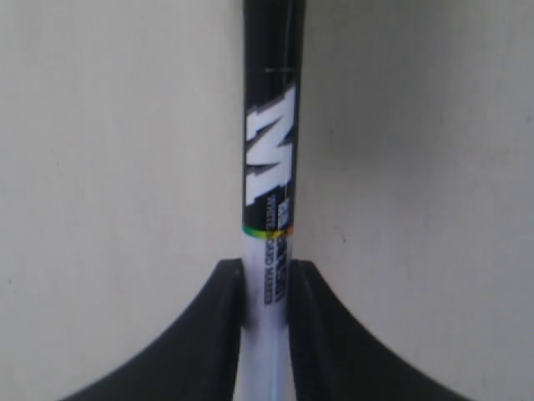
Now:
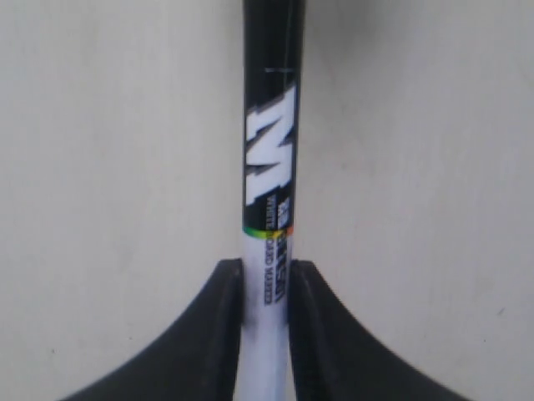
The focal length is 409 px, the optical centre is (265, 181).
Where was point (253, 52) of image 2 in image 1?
moved
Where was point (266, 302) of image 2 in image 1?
moved
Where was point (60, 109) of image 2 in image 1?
out of view
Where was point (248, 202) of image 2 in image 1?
moved
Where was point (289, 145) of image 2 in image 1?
moved
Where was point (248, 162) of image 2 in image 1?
moved
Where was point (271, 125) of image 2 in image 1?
moved
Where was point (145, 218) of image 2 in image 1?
out of view
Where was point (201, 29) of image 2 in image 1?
out of view
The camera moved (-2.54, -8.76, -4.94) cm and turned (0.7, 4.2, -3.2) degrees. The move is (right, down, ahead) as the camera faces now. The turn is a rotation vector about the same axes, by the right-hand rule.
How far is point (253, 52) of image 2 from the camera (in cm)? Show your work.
In image 1: it moved, so can't triangulate
Estimated depth ≈ 9.1 cm
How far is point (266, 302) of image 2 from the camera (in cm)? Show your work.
In image 1: it moved, so can't triangulate
Estimated depth ≈ 10.7 cm
